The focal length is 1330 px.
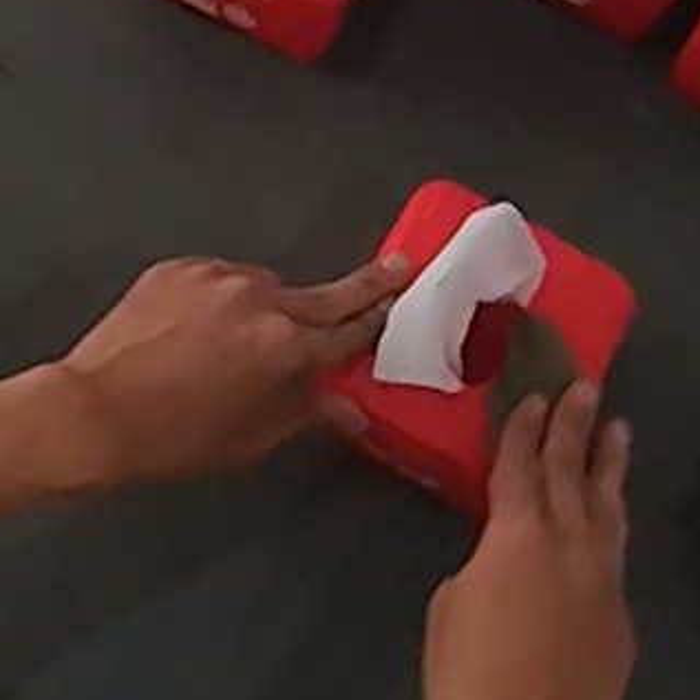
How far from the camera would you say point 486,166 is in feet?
2.441

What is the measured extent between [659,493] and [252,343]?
272 mm

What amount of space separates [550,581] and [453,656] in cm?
4.6

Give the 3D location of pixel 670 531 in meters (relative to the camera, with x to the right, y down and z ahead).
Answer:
(0.163, 0.091, 0.710)

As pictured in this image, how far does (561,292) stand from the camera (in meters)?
0.620

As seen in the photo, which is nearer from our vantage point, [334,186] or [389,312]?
[389,312]

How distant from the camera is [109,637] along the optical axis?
2.164 feet

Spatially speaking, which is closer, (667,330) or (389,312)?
(389,312)

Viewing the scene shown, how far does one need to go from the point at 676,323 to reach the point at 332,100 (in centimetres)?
22.4

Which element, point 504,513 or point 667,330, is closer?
point 504,513

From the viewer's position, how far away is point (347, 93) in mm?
743

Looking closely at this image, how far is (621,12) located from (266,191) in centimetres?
22.5

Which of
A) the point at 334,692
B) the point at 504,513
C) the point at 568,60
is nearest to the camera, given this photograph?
the point at 504,513

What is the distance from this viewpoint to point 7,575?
658 millimetres

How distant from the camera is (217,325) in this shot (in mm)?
539

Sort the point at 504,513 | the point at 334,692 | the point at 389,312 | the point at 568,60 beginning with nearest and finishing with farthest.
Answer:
the point at 504,513 → the point at 389,312 → the point at 334,692 → the point at 568,60

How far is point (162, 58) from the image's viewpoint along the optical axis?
0.729 metres

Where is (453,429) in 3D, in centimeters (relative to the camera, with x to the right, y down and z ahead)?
(4.7, 3.5, 62.3)

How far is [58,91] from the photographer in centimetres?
72.0

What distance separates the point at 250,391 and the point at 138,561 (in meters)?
0.166

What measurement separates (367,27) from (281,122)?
78 mm

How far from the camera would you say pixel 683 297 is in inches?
29.08

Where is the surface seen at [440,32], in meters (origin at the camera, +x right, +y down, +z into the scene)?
(0.052, -0.183, 0.754)
